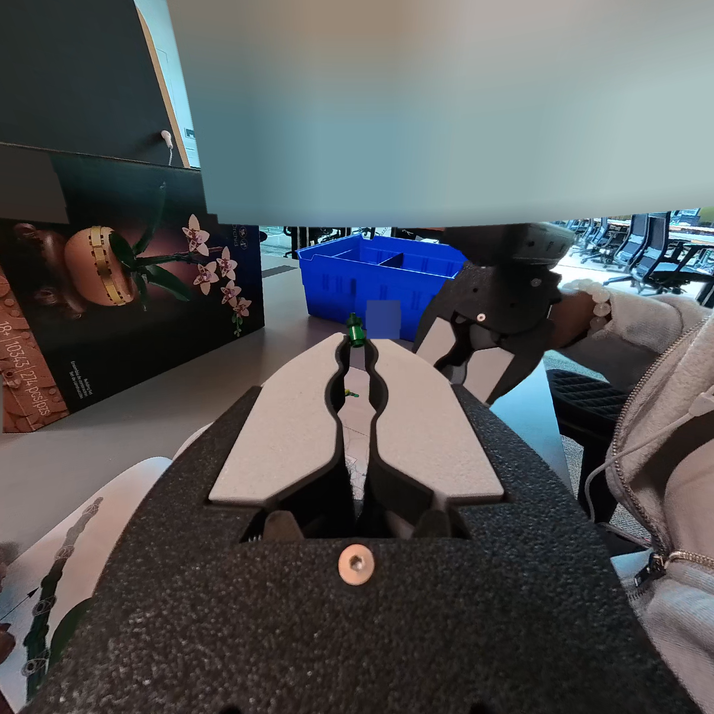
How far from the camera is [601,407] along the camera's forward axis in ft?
1.219

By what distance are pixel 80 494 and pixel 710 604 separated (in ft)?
1.120

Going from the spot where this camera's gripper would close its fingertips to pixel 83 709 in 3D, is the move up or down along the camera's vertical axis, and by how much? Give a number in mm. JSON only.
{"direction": "down", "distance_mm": 52}

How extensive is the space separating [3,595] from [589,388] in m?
0.557

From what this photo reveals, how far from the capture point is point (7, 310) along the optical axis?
200mm

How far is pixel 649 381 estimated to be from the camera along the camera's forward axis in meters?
0.199

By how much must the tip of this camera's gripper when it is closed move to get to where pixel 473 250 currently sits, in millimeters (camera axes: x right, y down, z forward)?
(63, -49, 18)

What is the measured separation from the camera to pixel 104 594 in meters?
0.050

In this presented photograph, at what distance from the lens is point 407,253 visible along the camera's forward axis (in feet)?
1.852

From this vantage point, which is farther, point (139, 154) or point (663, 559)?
point (139, 154)

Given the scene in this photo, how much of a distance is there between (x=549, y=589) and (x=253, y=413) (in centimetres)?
7.4

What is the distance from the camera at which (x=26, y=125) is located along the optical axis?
0.865 feet

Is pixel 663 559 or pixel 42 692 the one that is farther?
pixel 663 559

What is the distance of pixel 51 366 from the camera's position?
0.228m

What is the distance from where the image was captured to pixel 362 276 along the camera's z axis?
0.407 metres

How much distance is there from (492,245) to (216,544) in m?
0.164

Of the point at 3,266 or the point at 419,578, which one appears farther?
the point at 3,266

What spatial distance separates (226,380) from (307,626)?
0.296 meters

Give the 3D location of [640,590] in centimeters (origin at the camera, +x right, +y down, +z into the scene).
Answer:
(16.6, 13.7, 17.6)

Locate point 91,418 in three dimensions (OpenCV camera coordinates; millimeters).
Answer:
(-219, 51, 247)

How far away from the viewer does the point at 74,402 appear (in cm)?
24.9

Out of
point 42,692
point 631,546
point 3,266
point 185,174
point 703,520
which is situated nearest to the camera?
point 42,692

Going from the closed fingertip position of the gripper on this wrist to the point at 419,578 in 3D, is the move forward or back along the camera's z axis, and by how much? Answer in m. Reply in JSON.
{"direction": "back", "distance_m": 0.096}

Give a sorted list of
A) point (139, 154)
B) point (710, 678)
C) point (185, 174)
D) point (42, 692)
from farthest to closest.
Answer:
point (139, 154) → point (185, 174) → point (710, 678) → point (42, 692)

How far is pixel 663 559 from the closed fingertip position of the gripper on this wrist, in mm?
220

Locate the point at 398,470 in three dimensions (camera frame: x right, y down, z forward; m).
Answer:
(0.010, 0.026, 0.069)

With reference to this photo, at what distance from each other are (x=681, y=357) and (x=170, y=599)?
0.905ft
